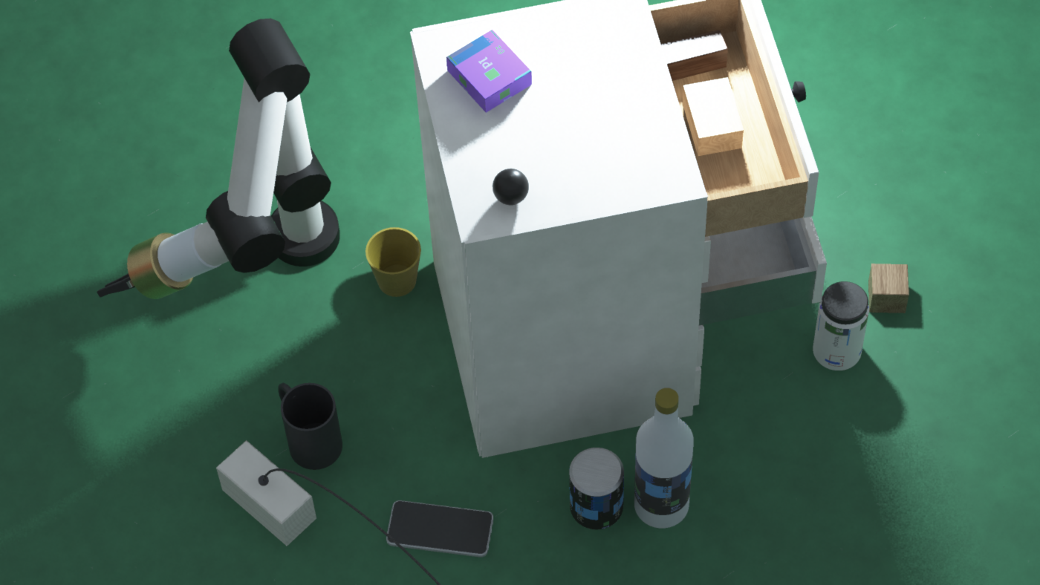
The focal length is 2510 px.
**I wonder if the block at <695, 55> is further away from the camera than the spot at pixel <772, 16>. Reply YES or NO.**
NO

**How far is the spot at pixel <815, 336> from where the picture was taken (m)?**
3.56

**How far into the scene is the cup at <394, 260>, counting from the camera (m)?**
3.69

